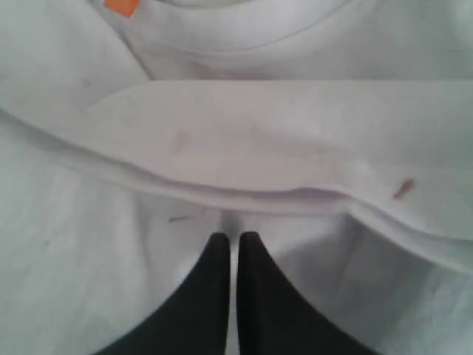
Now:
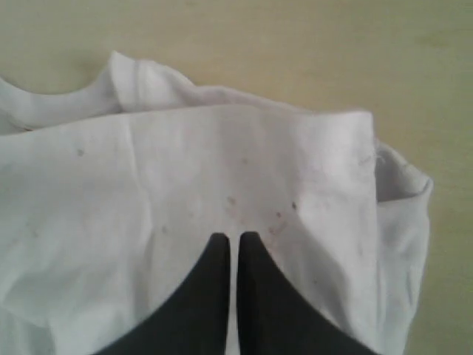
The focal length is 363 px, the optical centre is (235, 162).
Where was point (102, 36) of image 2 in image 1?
out of view
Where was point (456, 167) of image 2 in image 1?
out of view
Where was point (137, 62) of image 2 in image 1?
out of view
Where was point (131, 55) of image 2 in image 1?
out of view
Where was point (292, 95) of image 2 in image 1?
out of view
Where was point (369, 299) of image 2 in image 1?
out of view
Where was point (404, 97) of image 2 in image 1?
out of view
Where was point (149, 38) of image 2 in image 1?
out of view
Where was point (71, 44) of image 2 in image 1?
out of view
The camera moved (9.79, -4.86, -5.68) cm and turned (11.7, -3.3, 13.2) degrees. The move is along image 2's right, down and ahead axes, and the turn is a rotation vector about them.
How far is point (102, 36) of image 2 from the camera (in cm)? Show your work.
Same point in image 1: out of view, so can't triangulate
Depth by eye ≈ 22.7 cm
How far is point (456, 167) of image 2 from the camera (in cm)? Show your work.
Same point in image 1: out of view, so can't triangulate
Depth by eye ≈ 13.5 cm
